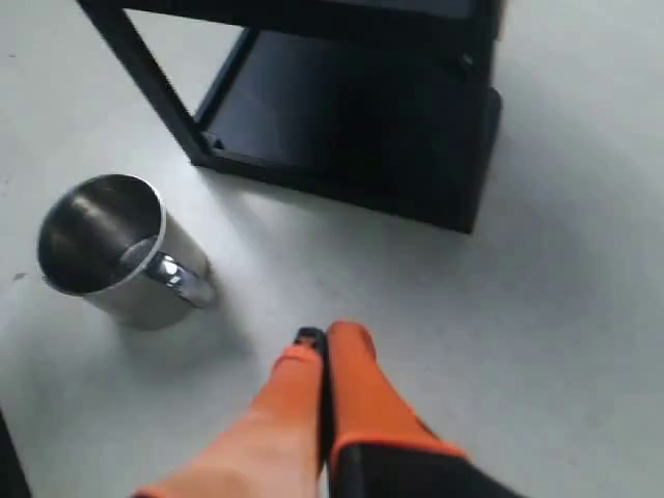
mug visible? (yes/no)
yes
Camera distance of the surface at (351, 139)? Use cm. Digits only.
38.7
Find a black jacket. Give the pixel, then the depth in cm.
not in this picture
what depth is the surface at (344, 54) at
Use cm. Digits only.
43.3
